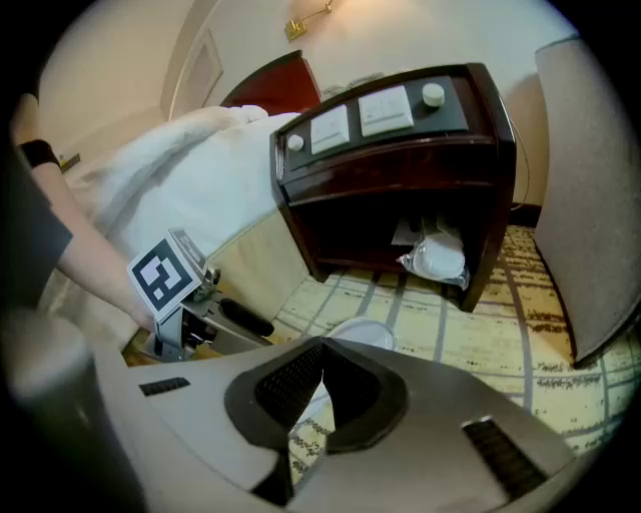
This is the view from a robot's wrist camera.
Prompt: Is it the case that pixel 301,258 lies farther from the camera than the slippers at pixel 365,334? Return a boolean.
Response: True

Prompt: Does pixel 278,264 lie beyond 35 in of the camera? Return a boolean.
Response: False

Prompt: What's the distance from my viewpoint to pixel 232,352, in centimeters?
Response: 14.9 cm.

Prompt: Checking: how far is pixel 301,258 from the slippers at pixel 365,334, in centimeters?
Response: 34.8 cm.

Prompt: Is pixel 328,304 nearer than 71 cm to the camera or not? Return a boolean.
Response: True

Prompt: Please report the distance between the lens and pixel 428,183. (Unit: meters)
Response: 0.201 m.

